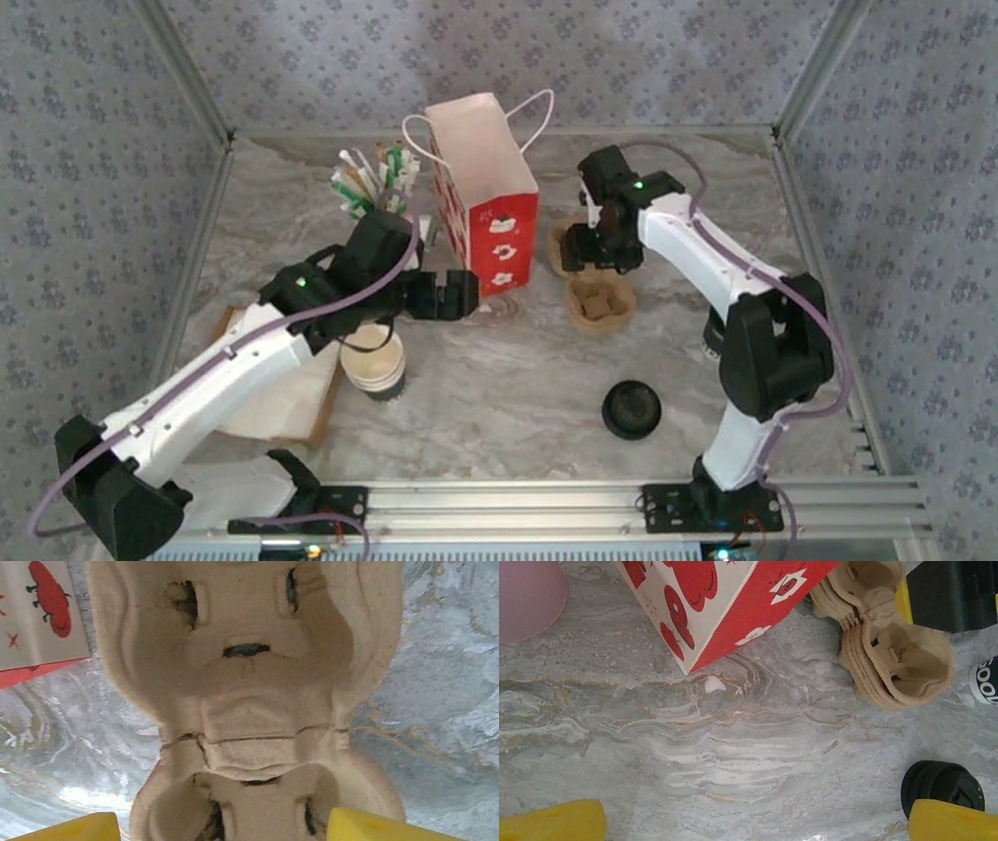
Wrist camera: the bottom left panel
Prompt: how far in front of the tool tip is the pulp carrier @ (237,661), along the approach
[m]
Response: Around 0.078 m

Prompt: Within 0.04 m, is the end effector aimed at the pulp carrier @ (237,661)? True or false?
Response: True

